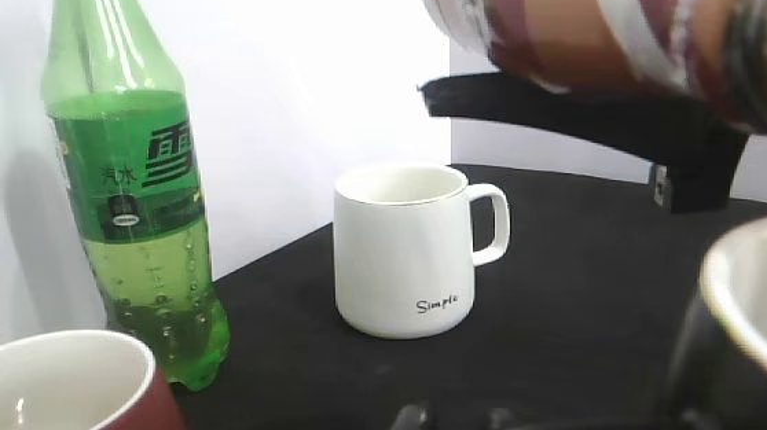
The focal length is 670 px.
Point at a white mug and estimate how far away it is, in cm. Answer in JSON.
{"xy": [406, 247], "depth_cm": 37.6}
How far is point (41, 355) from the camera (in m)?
0.259
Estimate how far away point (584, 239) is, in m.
0.525
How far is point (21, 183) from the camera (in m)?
0.362
